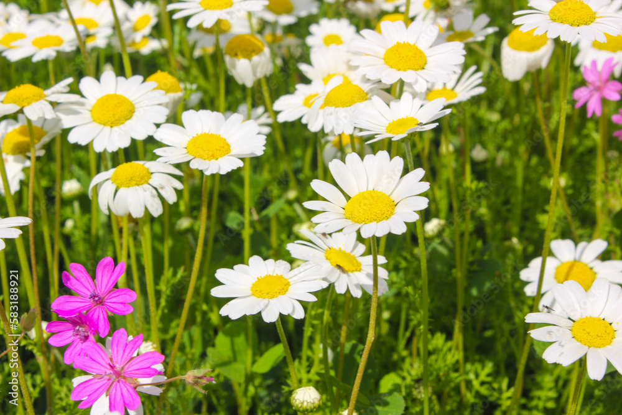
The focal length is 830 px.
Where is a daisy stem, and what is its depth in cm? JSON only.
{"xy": [192, 275], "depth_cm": 25.6}
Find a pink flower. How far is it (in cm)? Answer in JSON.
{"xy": [95, 294], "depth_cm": 23.0}
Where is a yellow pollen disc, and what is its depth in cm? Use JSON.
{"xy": [369, 207], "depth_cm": 23.3}
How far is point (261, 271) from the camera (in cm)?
24.7
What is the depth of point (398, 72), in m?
0.275
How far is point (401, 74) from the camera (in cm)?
27.4
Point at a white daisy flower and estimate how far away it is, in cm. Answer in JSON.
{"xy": [369, 196], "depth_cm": 23.7}
